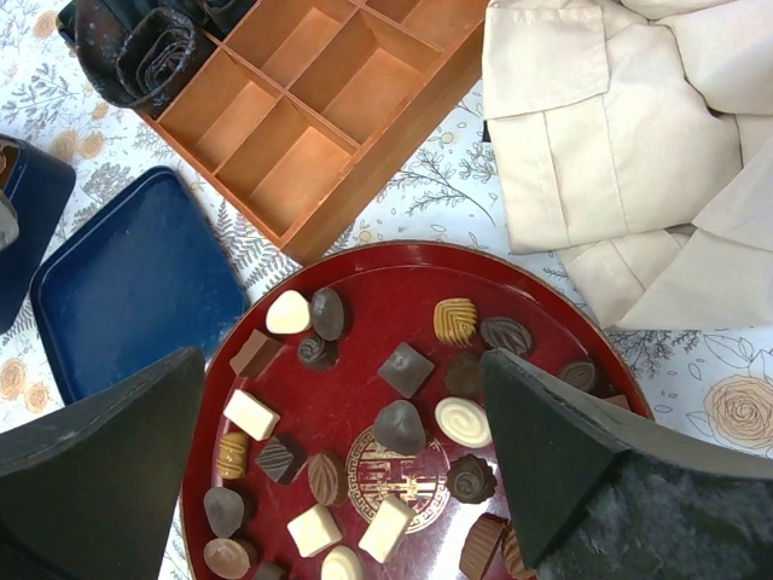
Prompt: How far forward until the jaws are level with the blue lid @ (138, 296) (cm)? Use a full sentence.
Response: To be level with the blue lid @ (138, 296), the gripper must still advance 20.6 cm.

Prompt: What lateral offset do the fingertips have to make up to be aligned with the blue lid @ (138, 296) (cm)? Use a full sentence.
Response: Centering the tool tip on the blue lid @ (138, 296) calls for a sideways translation of 17.7 cm to the left.

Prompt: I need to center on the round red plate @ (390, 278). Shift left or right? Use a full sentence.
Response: Horizontally, the round red plate @ (390, 278) is offset from the gripper to the right.

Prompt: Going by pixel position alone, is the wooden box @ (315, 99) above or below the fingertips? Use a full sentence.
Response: The wooden box @ (315, 99) appears above the fingertips in the frame.

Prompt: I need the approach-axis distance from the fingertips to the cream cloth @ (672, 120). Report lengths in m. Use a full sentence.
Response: Along where the gripper points, the separation between its tips and the cream cloth @ (672, 120) is 0.174 m.

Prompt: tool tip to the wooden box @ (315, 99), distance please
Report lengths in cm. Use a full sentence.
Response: Measured at the fingertips, my distance to the wooden box @ (315, 99) is 31.3 cm.

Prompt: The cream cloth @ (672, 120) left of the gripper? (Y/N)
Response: N

